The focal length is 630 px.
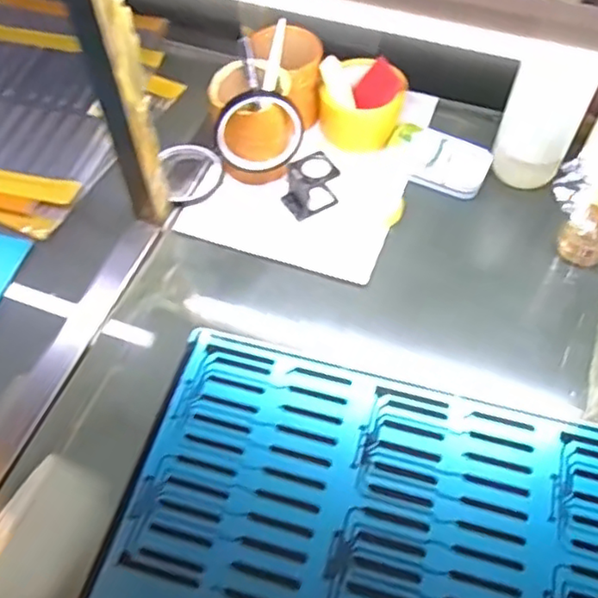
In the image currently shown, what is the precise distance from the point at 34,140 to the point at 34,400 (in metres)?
0.351

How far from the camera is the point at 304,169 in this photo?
0.656 meters

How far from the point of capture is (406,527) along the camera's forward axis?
0.498m

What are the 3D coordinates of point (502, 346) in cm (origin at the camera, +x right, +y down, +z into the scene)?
(19.4, 4.6, 60.0)

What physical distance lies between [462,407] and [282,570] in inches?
8.08

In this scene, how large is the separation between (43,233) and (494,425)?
1.625 feet

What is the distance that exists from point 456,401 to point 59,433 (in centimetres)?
35.2

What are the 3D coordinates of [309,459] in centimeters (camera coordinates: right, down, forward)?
(0.9, 13.5, 52.8)

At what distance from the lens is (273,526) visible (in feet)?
1.640

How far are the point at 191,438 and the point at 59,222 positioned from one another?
30.0cm

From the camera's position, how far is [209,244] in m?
0.672

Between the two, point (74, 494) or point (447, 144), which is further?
point (447, 144)

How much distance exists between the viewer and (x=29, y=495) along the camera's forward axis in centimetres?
52.7

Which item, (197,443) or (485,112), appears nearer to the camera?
(197,443)

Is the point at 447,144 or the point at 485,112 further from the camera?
the point at 485,112

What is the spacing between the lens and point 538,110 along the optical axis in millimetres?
652

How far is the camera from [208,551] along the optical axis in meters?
0.489

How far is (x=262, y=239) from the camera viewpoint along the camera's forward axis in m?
0.671

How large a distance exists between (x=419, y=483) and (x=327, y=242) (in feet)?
0.878

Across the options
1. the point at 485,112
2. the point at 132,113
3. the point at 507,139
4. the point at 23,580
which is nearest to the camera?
the point at 23,580

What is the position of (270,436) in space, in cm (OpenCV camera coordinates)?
(-2.5, 11.8, 54.1)

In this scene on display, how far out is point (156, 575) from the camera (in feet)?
1.572

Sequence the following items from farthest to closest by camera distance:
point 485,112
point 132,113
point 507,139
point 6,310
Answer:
point 485,112
point 507,139
point 6,310
point 132,113
